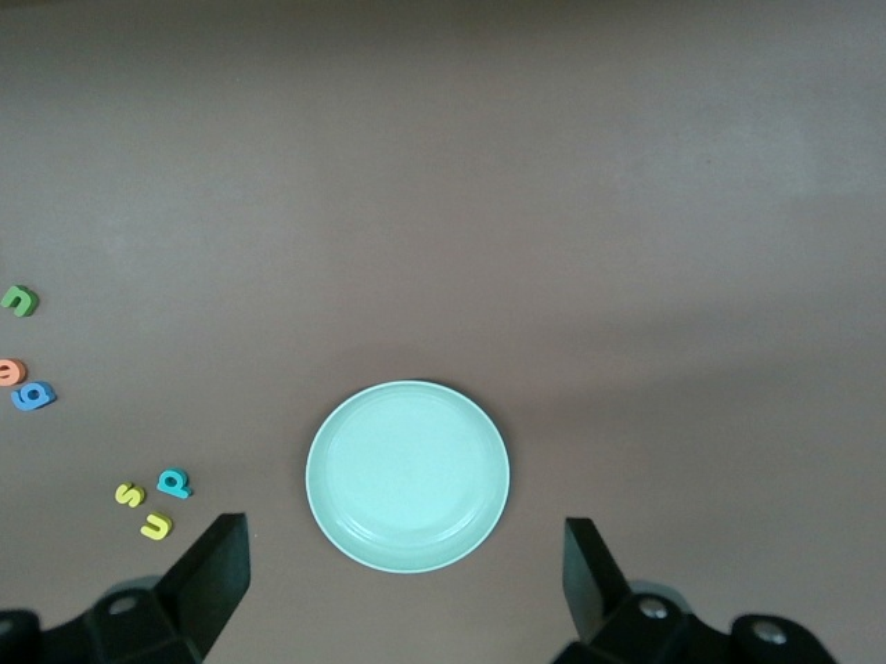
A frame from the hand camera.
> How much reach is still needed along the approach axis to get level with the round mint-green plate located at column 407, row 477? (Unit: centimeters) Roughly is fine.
37 centimetres
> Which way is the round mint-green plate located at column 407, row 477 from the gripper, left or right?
left
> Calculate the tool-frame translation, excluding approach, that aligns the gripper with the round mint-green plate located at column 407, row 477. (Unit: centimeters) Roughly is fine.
left by 2 centimetres, down by 13 centimetres
